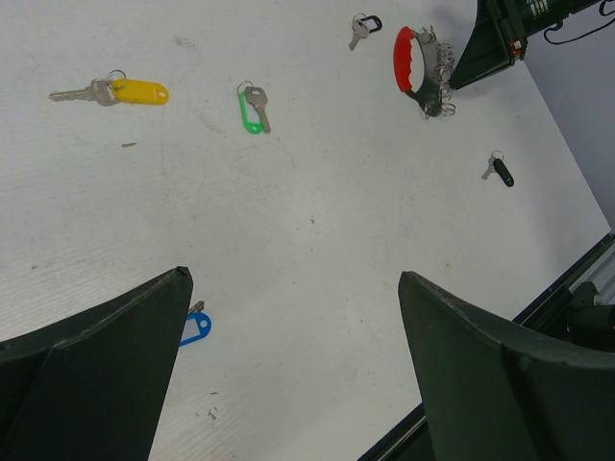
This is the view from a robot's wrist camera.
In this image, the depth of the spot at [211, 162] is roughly 358 mm.
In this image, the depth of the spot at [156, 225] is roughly 320 mm.
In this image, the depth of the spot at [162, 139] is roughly 342 mm.
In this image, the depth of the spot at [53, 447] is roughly 74 mm.
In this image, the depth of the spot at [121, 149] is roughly 324 mm.
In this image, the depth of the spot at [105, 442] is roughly 90 mm.
